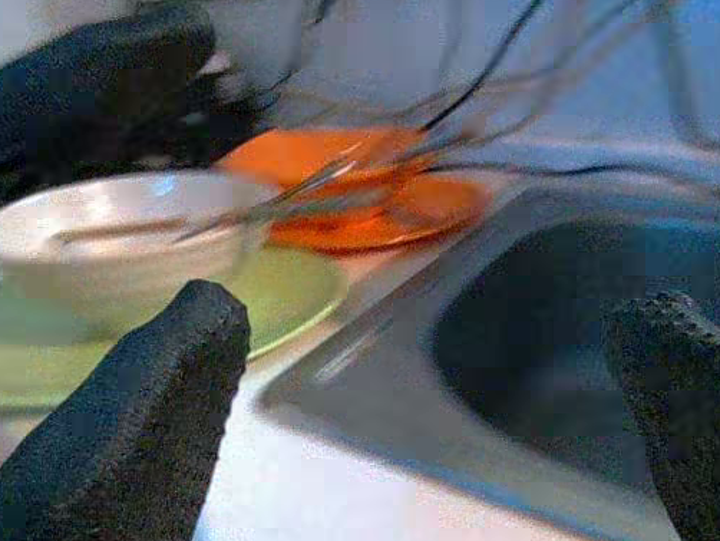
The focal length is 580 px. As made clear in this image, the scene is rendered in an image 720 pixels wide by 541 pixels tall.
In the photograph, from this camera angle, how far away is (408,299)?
36.7 cm

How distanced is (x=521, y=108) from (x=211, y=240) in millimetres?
415

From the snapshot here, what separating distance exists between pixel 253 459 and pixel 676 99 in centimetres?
48.1

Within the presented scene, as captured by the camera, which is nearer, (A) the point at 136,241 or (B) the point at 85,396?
(B) the point at 85,396

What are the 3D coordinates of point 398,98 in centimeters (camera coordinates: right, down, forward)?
(4.4, -19.9, 66.7)

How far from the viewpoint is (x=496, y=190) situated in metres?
0.555

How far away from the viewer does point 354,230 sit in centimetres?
47.9

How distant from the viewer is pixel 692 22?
47.0cm

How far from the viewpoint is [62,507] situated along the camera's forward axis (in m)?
0.055

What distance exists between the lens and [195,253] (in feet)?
0.947

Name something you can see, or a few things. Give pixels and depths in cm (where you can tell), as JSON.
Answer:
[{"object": "thin utensil", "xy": [283, 198], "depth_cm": 31.0}, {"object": "white bowl", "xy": [115, 246]}, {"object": "green plate", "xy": [270, 297]}]

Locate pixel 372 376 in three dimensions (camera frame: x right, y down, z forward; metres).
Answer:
(0.006, 0.053, 0.290)

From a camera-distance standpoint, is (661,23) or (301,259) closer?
(301,259)

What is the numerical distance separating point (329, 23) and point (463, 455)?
23.35 inches

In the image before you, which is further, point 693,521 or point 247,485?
point 247,485

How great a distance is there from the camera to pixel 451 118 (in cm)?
63.2

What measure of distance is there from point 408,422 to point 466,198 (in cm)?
28.1

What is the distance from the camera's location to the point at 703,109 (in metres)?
0.494
